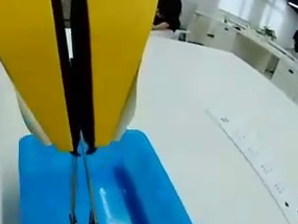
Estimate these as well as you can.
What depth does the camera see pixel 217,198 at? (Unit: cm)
25.1 cm
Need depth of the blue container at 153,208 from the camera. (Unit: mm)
188 mm
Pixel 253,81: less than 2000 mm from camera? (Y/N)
Y
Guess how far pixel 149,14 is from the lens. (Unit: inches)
2.1 in
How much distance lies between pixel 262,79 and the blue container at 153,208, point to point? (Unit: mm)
834 mm
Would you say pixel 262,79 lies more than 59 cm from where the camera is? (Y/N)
Y
